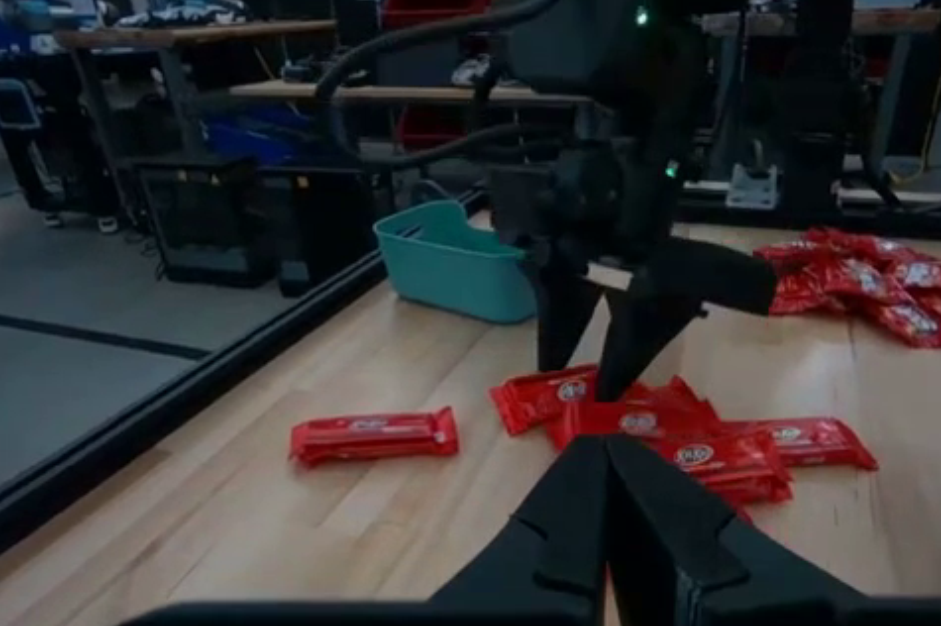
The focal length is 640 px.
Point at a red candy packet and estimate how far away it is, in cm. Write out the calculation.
Location: (379, 434)
Edges: (291, 445), (457, 430)
Apparent span = sqrt((457 - 291)^2 + (445 - 430)^2) = 167 px
Real span: about 8.9 cm
Depth = focal length * real span / apparent span = 640 * 8.9 / 167 = 34.1 cm
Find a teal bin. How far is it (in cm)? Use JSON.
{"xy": [454, 270], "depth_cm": 48.5}
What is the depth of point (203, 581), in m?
0.279
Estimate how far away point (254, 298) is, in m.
2.587
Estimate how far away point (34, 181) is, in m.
3.447
